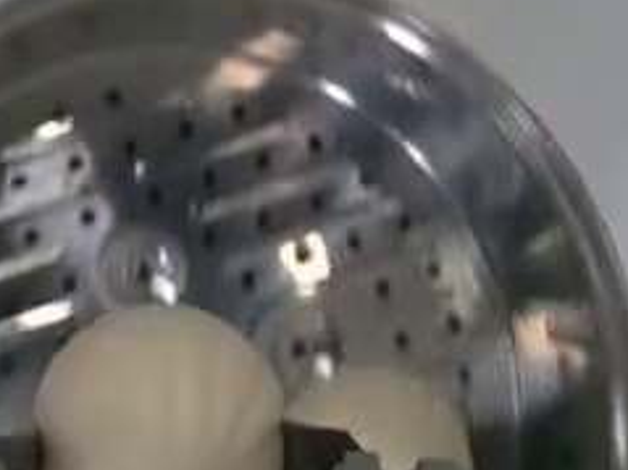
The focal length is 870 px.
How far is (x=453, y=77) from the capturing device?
1.110ft

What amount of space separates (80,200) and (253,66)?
92 mm

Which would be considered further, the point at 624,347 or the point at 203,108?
the point at 203,108

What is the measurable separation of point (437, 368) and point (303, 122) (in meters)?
0.117

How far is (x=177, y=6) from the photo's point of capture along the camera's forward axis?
1.091 feet

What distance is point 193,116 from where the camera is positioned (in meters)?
0.369

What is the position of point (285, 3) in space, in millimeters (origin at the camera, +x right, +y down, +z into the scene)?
(-13, -88, 335)

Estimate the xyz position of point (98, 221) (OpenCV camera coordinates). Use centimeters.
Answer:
(-9.0, -0.6, 35.1)

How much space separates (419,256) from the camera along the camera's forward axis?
38.0cm

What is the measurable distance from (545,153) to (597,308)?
0.190ft

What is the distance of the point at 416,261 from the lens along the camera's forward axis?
1.245ft

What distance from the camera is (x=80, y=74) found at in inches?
13.92

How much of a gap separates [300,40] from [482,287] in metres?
0.125

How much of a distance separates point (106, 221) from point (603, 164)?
0.368 m

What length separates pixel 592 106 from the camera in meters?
0.609

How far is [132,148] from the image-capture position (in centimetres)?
36.0

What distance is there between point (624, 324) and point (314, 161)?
0.134 meters

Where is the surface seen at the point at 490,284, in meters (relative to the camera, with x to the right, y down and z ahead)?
(0.069, 0.021, 0.375)

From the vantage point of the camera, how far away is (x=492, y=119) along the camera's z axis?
34.0 centimetres
